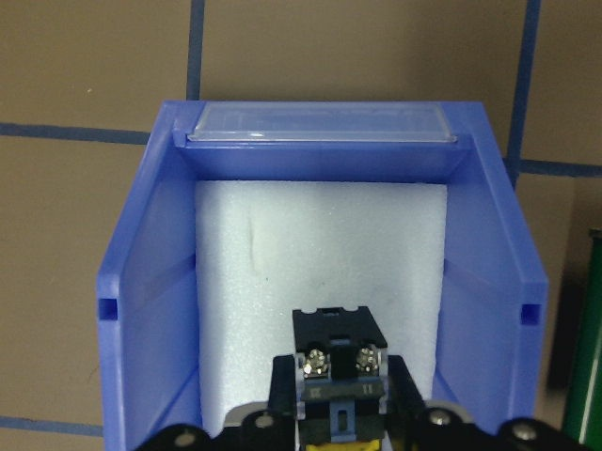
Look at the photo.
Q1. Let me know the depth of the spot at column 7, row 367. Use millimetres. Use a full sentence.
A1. The distance between the lens and the spot at column 7, row 367 is 347 millimetres.

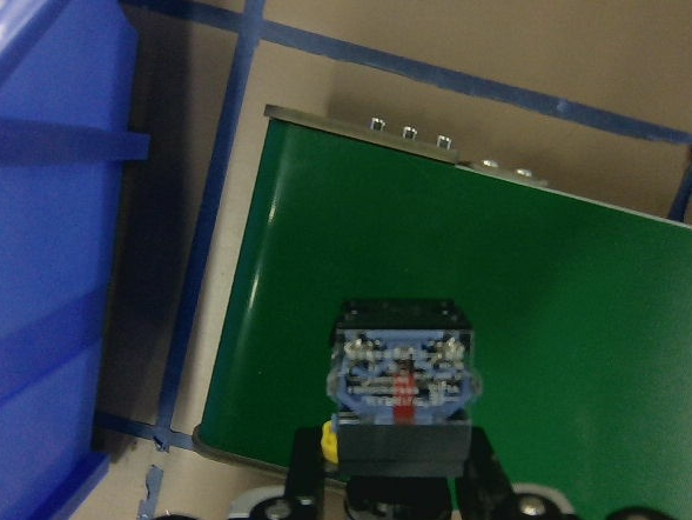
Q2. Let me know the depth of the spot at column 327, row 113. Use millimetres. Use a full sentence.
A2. The distance between the lens and the spot at column 327, row 113 is 287 millimetres.

